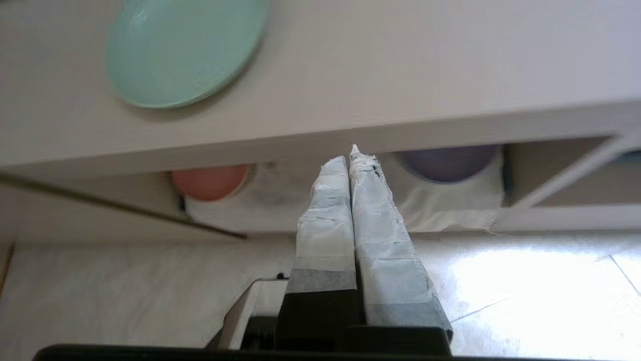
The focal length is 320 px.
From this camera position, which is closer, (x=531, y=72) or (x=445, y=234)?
(x=531, y=72)

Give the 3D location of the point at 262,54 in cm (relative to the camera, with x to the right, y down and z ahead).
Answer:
(-6.1, -12.8, 32.4)

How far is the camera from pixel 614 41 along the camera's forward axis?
248mm

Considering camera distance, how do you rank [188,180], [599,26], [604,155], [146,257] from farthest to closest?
[146,257], [188,180], [604,155], [599,26]

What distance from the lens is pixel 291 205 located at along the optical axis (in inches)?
29.16

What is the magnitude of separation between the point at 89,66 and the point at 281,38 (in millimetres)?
248

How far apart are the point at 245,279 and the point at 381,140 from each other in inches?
42.17

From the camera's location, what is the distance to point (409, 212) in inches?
27.57

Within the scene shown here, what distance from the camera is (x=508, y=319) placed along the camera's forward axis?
0.95 meters

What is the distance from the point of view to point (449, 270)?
1.03 meters

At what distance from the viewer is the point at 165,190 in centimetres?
77.7

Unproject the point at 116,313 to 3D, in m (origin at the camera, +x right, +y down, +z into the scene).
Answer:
(-0.864, 0.552, 1.328)

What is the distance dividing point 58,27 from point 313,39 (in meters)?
0.36

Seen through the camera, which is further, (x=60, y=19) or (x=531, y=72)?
(x=60, y=19)

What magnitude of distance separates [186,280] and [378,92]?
1258mm

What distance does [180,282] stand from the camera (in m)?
1.29

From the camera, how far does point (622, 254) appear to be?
3.051 ft

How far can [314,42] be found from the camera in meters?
0.31

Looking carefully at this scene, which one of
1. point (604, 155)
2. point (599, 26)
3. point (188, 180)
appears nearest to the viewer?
point (599, 26)

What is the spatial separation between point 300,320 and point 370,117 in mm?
229

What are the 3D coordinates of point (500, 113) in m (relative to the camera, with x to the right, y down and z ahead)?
(0.140, -0.054, 0.254)

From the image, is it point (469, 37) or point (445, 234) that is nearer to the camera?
point (469, 37)

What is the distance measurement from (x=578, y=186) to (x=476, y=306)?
0.51 m
